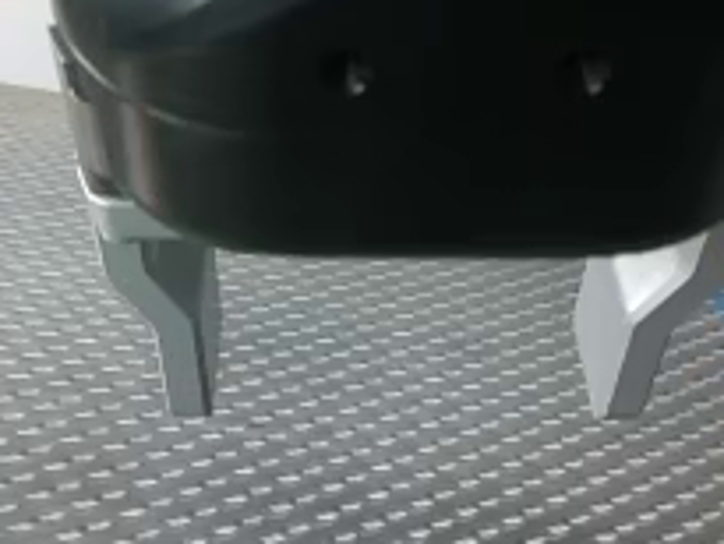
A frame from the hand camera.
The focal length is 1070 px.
**Question:** Which one is more distant from the lens: the surface at [128, 418] or the surface at [1, 531]?
**Answer:** The farther one is the surface at [128, 418].

**Question:** At what distance from the camera does the surface at [121, 337] appear? In centimeters, please.
**Answer:** 55.6 cm, roughly.

**Question:** Estimate depth: the surface at [482, 503]. In centimeters, please.
**Answer:** The surface at [482, 503] sits about 47.8 cm away.

